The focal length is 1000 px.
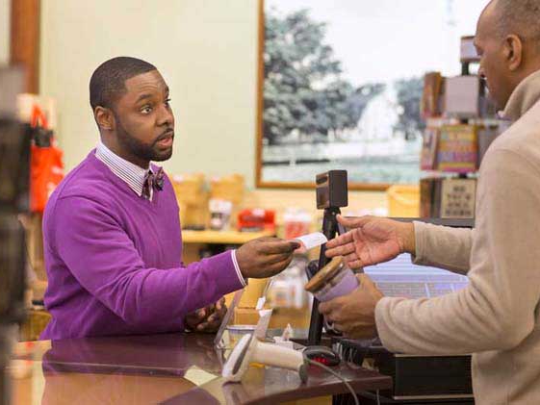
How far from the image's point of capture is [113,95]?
3.04 metres

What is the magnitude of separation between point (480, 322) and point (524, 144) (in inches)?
13.9

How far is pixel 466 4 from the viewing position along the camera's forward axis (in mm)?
8488

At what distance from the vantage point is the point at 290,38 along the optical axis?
864 centimetres

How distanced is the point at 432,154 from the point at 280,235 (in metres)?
2.70

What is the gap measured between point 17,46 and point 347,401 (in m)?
6.59

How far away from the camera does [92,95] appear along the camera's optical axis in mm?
3102

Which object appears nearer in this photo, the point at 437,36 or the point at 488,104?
the point at 488,104

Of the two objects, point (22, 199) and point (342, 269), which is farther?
point (342, 269)

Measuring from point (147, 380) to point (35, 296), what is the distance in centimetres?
352

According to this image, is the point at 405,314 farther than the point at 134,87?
No

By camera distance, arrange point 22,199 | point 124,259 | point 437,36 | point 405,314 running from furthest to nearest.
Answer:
point 437,36 → point 124,259 → point 405,314 → point 22,199

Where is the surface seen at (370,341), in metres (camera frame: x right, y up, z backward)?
(0.27, -0.37, -2.67)

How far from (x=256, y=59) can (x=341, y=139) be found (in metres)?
1.01

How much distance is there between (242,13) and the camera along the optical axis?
866 cm

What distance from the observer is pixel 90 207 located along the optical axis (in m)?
2.75

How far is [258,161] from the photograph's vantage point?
8628mm

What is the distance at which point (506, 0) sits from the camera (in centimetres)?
207

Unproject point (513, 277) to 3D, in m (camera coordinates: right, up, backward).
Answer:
(0.46, -0.14, -1.87)

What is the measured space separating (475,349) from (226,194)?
643 cm

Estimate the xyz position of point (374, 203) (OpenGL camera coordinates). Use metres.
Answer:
(0.90, -0.01, -8.53)

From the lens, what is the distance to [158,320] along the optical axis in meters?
2.80

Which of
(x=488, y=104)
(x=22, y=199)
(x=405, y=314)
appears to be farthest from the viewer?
(x=488, y=104)
